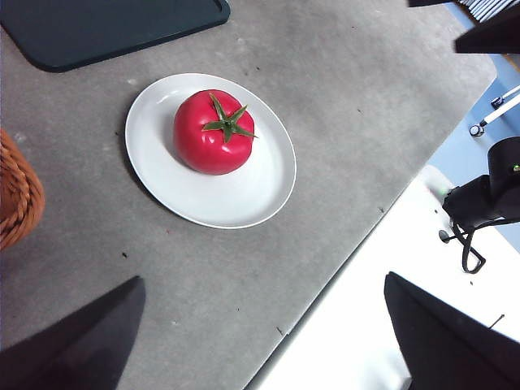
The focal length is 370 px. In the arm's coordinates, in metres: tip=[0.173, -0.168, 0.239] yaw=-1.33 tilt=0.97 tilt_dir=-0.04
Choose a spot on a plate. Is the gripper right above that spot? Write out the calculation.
Plate: at (253, 191)
Going straight down, the gripper lands at: (162, 368)
Gap right in the image ≈ 0.070 m
Gap up in the image ≈ 0.180 m
Image right, in the arm's axes = (cos(yaw), sin(yaw)) = (cos(-1.33), sin(-1.33)) = (0.238, -0.971)
Image up, in the arm's axes = (-sin(yaw), cos(yaw)) = (0.971, 0.238)
Move = gap right * image right + gap up * image up = 0.070 * (0.238, -0.971) + 0.180 * (0.971, 0.238) = (0.191, -0.025) m
Goal = tip + move = (0.173, -0.168) + (0.191, -0.025) = (0.364, -0.193) m
Length of the move = sqrt(0.191^2 + (-0.025)^2) = 0.193 m
Lined up (within 0.02 m)? 0.193 >= 0.02, so no
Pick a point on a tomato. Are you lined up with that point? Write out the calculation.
Tomato: at (213, 132)
Going straight down, the gripper lands at: (162, 368)
Gap right in the image ≈ 0.008 m
Gap up in the image ≈ 0.198 m
Image right, in the arm's axes = (cos(yaw), sin(yaw)) = (cos(-1.33), sin(-1.33)) = (0.238, -0.971)
Image up, in the arm's axes = (-sin(yaw), cos(yaw)) = (0.971, 0.238)
Move = gap right * image right + gap up * image up = 0.008 * (0.238, -0.971) + 0.198 * (0.971, 0.238) = (0.194, 0.039) m
Goal = tip + move = (0.173, -0.168) + (0.194, 0.039) = (0.367, -0.129) m
Length of the move = sqrt(0.194^2 + 0.039^2) = 0.198 m
Lined up (within 0.02 m)? 0.198 >= 0.02, so no
